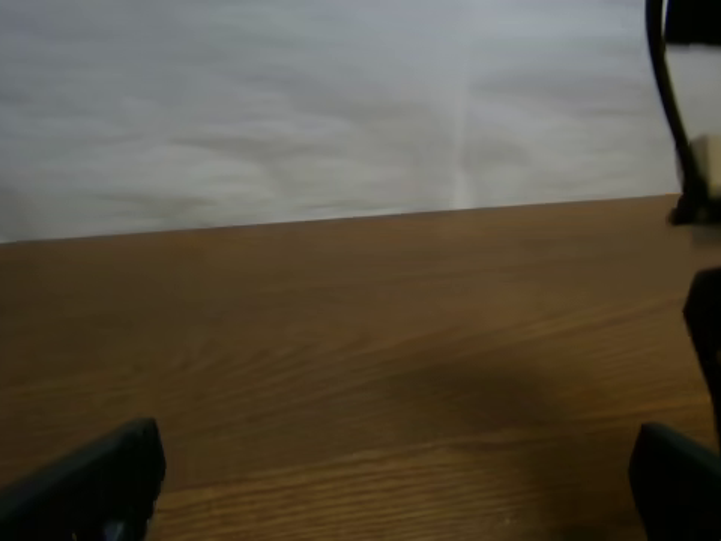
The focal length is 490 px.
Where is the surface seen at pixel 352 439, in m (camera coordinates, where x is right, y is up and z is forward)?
(-0.005, -0.112, 0.323)

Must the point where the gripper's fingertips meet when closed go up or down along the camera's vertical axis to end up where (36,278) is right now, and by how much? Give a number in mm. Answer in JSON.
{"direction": "up", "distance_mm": 27}

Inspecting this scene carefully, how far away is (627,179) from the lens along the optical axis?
0.707m

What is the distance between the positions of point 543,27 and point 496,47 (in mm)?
63

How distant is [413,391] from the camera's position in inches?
14.28

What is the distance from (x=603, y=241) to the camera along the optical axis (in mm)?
586

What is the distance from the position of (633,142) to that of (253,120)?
53.0cm

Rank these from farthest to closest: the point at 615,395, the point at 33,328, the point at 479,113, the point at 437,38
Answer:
the point at 479,113
the point at 437,38
the point at 33,328
the point at 615,395

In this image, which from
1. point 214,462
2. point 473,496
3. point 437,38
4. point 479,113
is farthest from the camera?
point 479,113

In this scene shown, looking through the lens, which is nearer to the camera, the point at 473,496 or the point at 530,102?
the point at 473,496

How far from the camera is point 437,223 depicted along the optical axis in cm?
63.7

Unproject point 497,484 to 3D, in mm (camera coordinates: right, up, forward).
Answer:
(84, -130, 289)

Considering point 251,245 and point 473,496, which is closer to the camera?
point 473,496

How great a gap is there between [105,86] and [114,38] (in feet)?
0.168

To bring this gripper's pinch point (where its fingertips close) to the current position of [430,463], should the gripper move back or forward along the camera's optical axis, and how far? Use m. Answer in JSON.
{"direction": "forward", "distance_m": 0.209}

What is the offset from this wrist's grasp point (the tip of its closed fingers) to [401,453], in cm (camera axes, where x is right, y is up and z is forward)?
(2.1, -8.2, 21.7)

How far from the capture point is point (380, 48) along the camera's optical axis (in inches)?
22.33

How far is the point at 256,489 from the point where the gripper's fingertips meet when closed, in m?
0.228

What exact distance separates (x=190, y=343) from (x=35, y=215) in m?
0.320

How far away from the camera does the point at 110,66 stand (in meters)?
0.533

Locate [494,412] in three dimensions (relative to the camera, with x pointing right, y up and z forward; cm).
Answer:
(9.6, -10.1, 34.1)

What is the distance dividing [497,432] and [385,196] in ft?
1.300

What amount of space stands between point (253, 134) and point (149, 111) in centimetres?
11.4

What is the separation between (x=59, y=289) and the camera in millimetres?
502

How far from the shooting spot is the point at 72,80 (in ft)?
1.750

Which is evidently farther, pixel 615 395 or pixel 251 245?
pixel 251 245

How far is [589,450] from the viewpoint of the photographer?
1.010 ft
